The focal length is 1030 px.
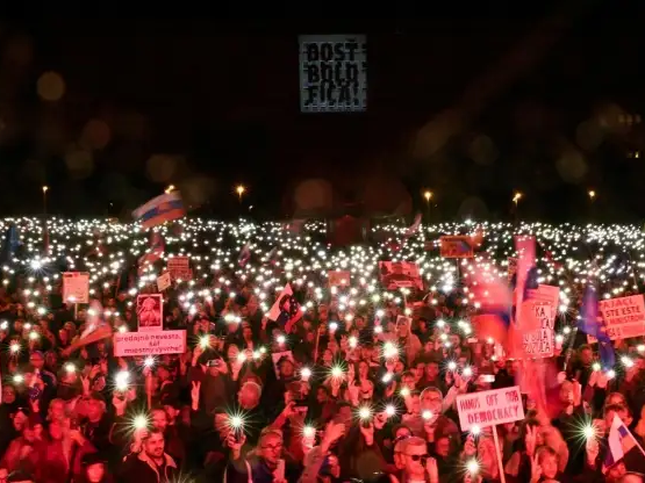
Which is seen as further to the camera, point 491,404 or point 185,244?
point 185,244

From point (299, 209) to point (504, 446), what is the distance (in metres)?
52.1

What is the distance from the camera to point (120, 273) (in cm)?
2112

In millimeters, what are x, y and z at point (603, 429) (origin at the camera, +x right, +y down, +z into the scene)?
(1991, 1329, 7256)

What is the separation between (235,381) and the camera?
1005 cm

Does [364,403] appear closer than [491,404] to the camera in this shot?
No

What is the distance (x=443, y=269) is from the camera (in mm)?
23975

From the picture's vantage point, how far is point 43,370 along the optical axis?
32.9 feet

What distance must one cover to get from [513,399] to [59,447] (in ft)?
10.3

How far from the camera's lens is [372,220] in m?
56.0

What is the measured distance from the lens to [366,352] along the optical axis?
34.9 feet

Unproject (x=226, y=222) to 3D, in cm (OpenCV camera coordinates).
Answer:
(-514, -102, 5480)

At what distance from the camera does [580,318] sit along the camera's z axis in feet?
35.0

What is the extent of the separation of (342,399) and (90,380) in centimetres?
267

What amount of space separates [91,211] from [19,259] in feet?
106

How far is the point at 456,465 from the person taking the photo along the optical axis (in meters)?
7.05

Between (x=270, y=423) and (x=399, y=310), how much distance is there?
729 centimetres

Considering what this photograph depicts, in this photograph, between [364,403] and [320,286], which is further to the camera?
[320,286]

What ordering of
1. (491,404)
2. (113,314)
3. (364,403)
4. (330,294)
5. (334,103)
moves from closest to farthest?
(491,404) → (364,403) → (113,314) → (330,294) → (334,103)

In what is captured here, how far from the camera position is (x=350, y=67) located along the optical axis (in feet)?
172

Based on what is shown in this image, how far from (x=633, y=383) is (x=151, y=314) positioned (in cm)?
520

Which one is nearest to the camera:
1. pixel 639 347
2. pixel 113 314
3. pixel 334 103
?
pixel 639 347

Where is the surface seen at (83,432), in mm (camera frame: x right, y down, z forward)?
(-1849, 1476, 7951)
